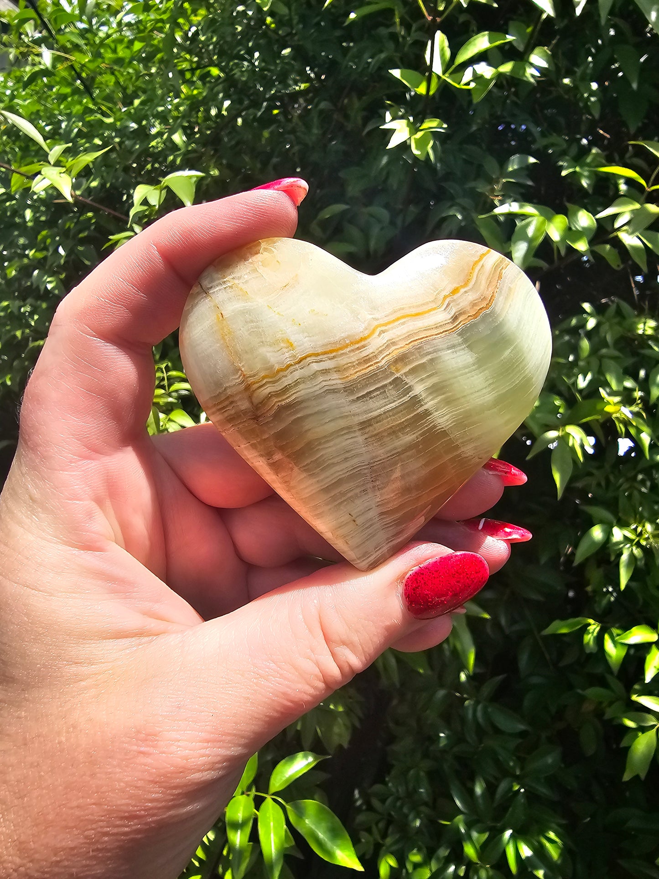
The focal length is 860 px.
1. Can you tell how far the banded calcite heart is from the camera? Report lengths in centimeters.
The distance from the camera to the banded calcite heart is 18.4 cm.
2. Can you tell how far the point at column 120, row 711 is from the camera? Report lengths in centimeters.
The distance from the camera to the point at column 120, row 711 is 16.8 cm.
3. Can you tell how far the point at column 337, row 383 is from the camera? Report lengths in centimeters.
The distance from the camera to the point at column 337, row 383 is 18.3 cm.
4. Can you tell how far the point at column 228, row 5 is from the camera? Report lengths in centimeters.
The distance from the camera to the point at column 228, row 5 is 26.8 cm.
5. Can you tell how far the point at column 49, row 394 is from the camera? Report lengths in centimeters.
The distance from the camera to the point at column 49, row 394 is 19.3 cm.
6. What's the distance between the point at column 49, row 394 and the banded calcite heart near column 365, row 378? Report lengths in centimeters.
The real-world distance between the point at column 49, row 394 and the banded calcite heart near column 365, row 378 is approximately 7.1 cm.
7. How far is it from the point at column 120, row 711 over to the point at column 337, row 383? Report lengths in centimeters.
A straight line from the point at column 120, row 711 to the point at column 337, row 383 would be 7.9 cm long.
